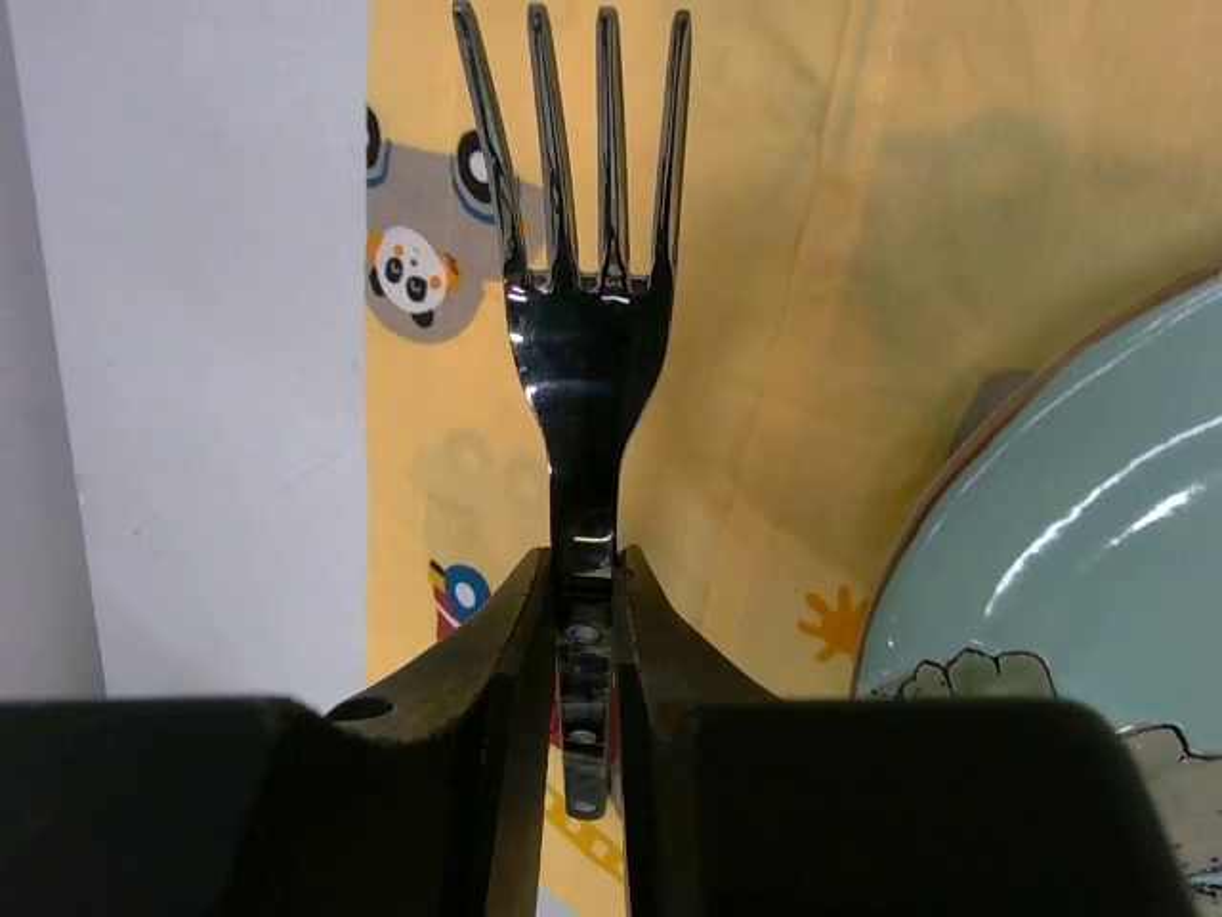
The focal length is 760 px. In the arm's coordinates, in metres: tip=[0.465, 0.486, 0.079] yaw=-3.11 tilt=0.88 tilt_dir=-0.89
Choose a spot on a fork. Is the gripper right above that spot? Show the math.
Fork: at (587, 333)
Spot straight below the gripper: (681, 519)
Offset right in the image ≈ 0.014 m, after correcting for the viewing angle (in raw pixels, the point is left of the landing spot)
Offset up in the image ≈ 0.046 m
Image right, in the arm's axes = (cos(yaw), sin(yaw)) = (cos(-3.11), sin(-3.11)) = (-1.000, -0.032)
Image up, in the arm's axes = (-sin(yaw), cos(yaw)) = (0.032, -1.000)
Move = offset right · image right + offset up · image up = 0.014 · (-1.000, -0.032) + 0.046 · (0.032, -1.000) = (-0.013, -0.046) m
New position = tip + move = (0.465, 0.486) + (-0.013, -0.046) = (0.452, 0.440) m
Length of the move = √((-0.013)² + (-0.046)²) = 0.048 m
Lined up (within 0.02 m)? 0.048 ≥ 0.02, so no
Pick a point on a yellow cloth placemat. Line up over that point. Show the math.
Yellow cloth placemat: at (936, 186)
Spot straight below the gripper: (681, 519)
Offset right in the image ≈ 0.053 m
Offset up in the image ≈ 0.069 m
Image right, in the arm's axes = (cos(yaw), sin(yaw)) = (cos(-3.11), sin(-3.11)) = (-1.000, -0.032)
Image up, in the arm's axes = (-sin(yaw), cos(yaw)) = (0.032, -1.000)
Move = offset right · image right + offset up · image up = 0.053 · (-1.000, -0.032) + 0.069 · (0.032, -1.000) = (-0.051, -0.071) m
New position = tip + move = (0.465, 0.486) + (-0.051, -0.071) = (0.414, 0.415) m
Length of the move = √((-0.051)² + (-0.071)²) = 0.087 m
Lined up to begin with (within 0.02 m)? 0.087 ≥ 0.02, so no
